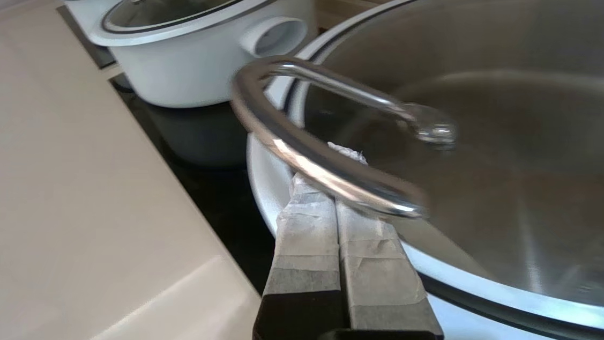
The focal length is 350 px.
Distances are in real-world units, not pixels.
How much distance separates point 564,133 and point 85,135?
59.2 centimetres

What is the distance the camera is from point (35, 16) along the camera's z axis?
1137mm

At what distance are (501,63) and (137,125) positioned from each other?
0.467m

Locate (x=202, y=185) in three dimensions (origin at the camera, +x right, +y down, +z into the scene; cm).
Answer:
(-10.8, 1.7, 37.5)

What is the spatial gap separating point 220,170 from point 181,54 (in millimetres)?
162

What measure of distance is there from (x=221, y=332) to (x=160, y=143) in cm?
28.7

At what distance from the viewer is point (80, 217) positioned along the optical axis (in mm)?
378

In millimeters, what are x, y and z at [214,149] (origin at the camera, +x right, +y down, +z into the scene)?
(-107, -24, 422)

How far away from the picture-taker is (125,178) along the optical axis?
0.412 metres

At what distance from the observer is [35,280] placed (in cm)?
32.5

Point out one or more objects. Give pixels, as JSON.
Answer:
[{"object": "handle", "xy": [323, 156]}]

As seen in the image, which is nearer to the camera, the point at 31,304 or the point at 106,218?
the point at 31,304

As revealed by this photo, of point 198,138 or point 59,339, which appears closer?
point 59,339

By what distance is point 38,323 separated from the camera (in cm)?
28.8

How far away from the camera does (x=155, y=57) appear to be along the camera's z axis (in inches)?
17.31

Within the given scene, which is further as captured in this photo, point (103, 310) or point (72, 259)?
point (72, 259)

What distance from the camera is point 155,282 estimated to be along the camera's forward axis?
0.293 metres

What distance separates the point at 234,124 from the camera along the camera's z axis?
45.8 cm
